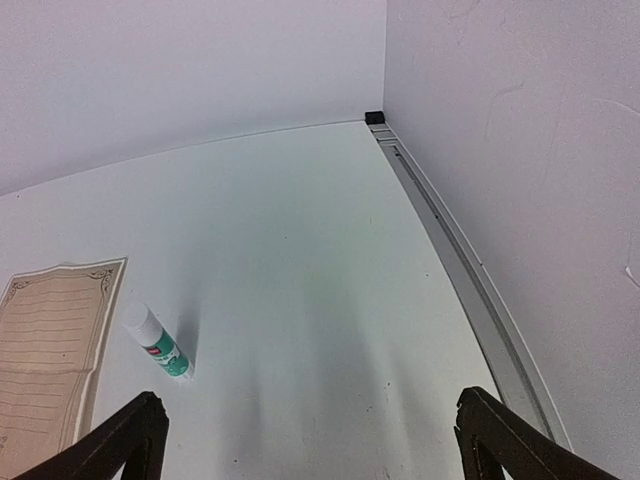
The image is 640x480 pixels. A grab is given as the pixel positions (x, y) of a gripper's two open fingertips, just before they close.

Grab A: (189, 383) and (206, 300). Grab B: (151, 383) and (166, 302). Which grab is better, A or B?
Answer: B

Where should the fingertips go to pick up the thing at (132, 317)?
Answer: [[129, 340], [181, 341]]

